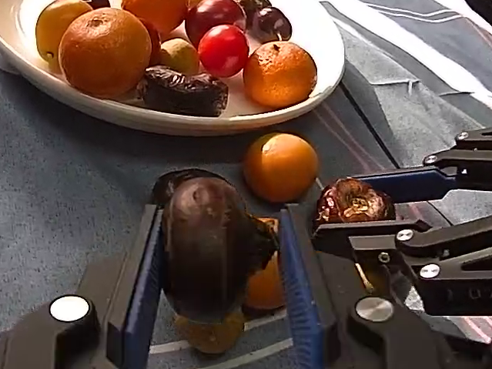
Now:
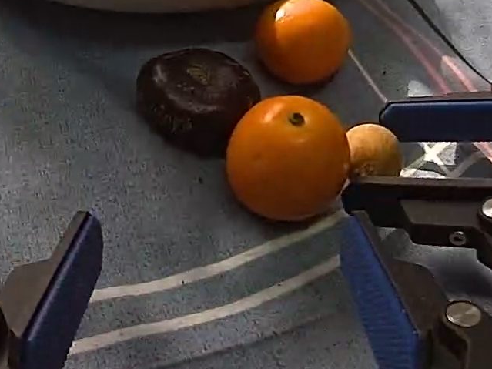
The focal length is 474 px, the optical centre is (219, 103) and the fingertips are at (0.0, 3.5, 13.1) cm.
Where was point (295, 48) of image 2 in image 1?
[274, 174]
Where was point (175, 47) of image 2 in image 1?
[181, 165]
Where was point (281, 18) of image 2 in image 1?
[266, 151]
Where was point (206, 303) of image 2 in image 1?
[197, 363]
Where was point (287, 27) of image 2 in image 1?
[270, 158]
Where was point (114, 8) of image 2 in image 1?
[133, 126]
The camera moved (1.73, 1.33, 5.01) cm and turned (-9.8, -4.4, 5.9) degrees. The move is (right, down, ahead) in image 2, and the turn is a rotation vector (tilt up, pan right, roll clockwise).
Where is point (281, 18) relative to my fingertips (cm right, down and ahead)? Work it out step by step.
Match in image 1: (266, 151)
Lens distortion: small
Corrected for the turn = (266, 151) rotated by (9.8, 4.4, -5.9) degrees = (304, 63)
Shift in y = 63 − 18 = 45 px
Pixels from centre = 63 − 103 = -40 px
Depth = (focal length × move down − pixels from centre × move ahead) / shift = (474 × 1.33 − (-40) × 5.01) / 45 = (630.42 − (-200.4)) / 45 = 830.82 / 45 = 18.5 cm
Right of the camera = (x − centre x) × depth / focal length = (281 − 219) × 18.5 / 474 = 2.4 cm
Down from the camera = (y − centre y) × depth / focal length = (18 − 103) × 18.5 / 474 = -3.3 cm
From the fingertips = (right, down, depth) − fingertips = (2.4, -3.3, 18.5) − (0.0, 3.5, 13.1) = (2.4, -6.8, 5.4) cm
Would closing now pinch that exact spot? no
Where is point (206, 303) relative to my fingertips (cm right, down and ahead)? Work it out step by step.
Match in image 1: (197, 363)
Lens distortion: significant, but it mostly cancels in the depth
Corrected for the turn = (197, 363) rotated by (9.8, 4.4, -5.9) degrees = (255, 265)
Shift in x = 255 − 206 = 49 px
Pixels from centre = 255 − 219 = 36 px
Depth = (focal length × move right − pixels from centre × move ahead) / shift = (474 × 1.73 − 36 × 5.01) / 49 = (820.02 − 180.36) / 49 = 639.66 / 49 = 13.1 cm
Right of the camera ≈ -0.4 cm
Down from the camera ≈ 5.9 cm
From the fingertips = (right, down, depth) − fingertips = (-0.4, 5.9, 13.1) − (0.0, 3.5, 13.1) = (-0.4, 2.4, 0.0) cm
Would closing now pinch that exact spot? no
